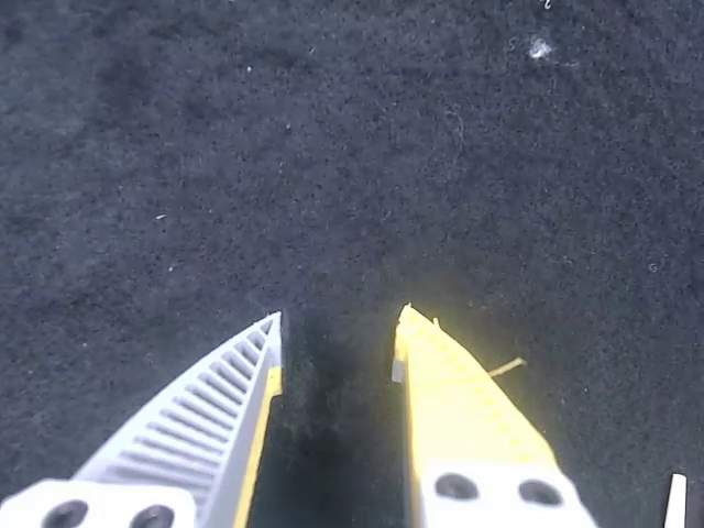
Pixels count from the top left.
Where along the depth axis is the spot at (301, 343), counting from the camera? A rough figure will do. Around 15cm
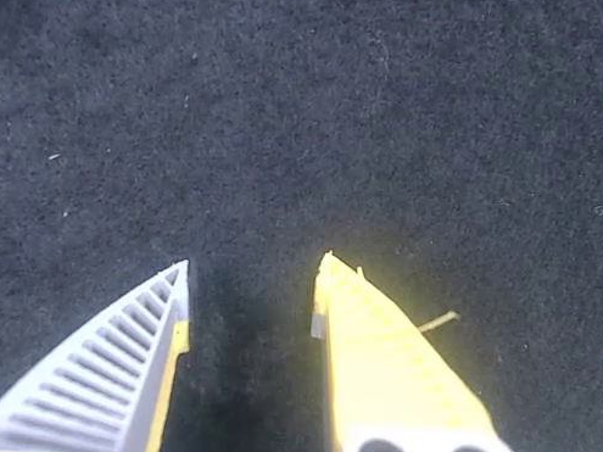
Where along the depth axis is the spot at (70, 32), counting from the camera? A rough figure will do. Around 14cm
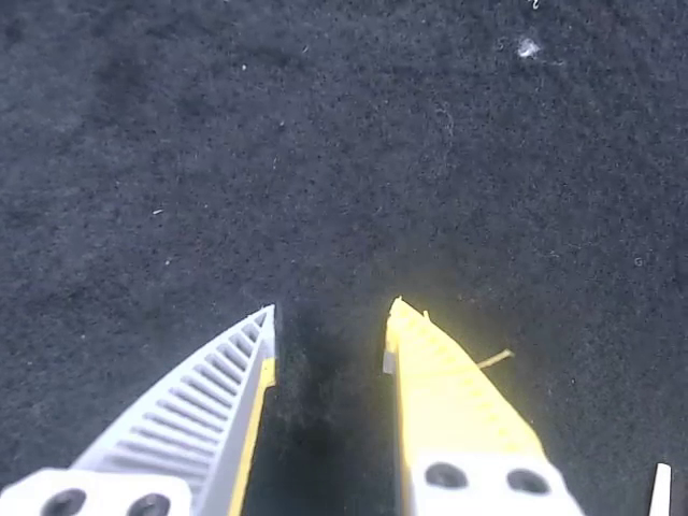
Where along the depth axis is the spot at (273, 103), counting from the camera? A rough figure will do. Around 15cm
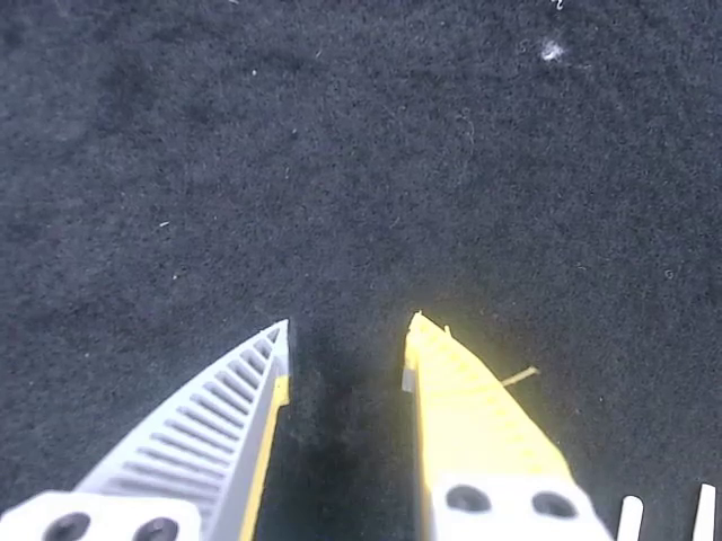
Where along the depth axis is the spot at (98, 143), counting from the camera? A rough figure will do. Around 14cm
